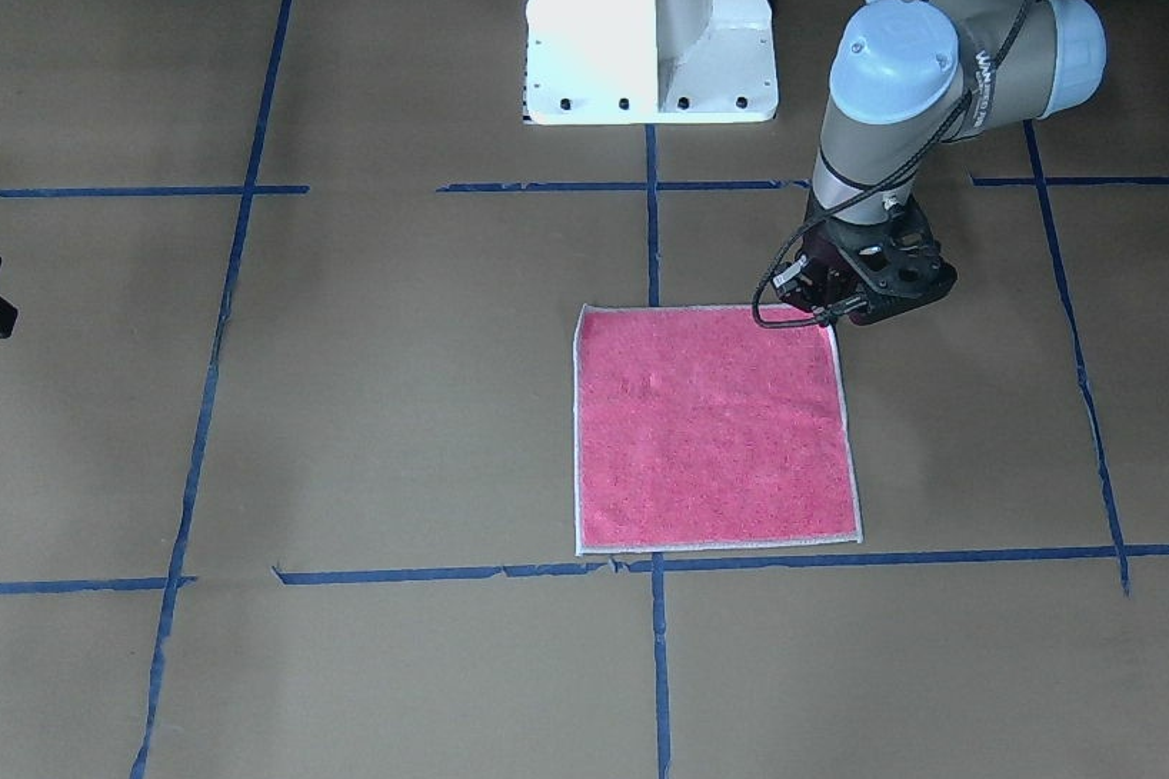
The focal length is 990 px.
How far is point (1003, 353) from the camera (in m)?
0.932
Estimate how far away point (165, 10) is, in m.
1.063
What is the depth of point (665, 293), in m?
0.945
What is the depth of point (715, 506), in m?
0.852
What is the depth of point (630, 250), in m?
0.962
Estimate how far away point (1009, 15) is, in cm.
66.2
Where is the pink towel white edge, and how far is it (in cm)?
(698, 428), 88.6 cm
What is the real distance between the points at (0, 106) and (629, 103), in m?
0.640
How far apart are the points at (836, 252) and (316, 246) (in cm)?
51.3
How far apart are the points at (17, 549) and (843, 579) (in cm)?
68.7
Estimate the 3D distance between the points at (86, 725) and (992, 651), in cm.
71.7
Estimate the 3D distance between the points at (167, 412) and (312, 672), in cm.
28.2
